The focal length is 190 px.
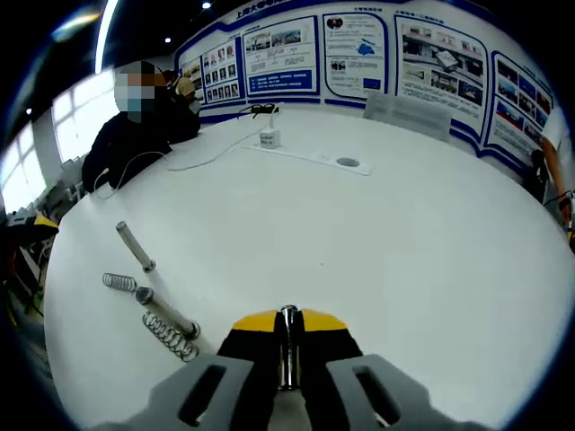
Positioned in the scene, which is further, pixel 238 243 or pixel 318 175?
pixel 318 175

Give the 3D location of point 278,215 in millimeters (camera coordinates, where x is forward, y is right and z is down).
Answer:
(206, -14, -7)

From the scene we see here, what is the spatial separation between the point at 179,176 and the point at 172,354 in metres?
0.320

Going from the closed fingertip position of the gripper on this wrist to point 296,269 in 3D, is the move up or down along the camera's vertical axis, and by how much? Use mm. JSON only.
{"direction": "up", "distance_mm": 23}

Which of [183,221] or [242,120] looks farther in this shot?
[242,120]

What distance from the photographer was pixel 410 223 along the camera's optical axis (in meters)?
0.187

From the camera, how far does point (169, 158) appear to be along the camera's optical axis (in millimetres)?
425

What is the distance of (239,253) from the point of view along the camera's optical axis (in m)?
0.167

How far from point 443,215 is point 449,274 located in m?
0.104

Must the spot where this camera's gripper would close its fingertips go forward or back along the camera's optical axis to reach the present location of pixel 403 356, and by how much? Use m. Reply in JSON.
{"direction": "back", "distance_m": 0.039}

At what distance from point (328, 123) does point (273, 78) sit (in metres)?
2.062

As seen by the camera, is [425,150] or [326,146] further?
[425,150]

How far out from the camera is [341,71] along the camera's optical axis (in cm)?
146.0

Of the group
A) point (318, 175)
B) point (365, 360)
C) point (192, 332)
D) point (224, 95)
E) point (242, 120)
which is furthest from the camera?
point (224, 95)

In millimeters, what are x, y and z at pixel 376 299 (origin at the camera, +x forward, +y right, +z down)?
(124, 65, 59)

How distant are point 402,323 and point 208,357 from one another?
0.412 ft

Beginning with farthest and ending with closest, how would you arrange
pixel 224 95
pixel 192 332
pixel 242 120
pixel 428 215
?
pixel 224 95
pixel 242 120
pixel 428 215
pixel 192 332

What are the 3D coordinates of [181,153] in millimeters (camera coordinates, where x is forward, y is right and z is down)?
(438, -305, -189)

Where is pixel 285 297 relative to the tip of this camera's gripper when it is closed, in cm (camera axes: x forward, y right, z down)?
(0.7, -0.8, -0.6)

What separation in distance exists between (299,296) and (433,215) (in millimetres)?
202

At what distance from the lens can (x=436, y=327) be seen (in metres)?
0.095

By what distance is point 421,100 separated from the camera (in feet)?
3.855

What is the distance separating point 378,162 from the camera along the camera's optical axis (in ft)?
1.043

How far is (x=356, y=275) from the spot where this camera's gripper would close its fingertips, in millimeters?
56

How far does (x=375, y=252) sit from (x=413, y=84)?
1.954 meters

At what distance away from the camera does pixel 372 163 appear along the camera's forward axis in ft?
1.020

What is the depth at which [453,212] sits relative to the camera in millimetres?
198
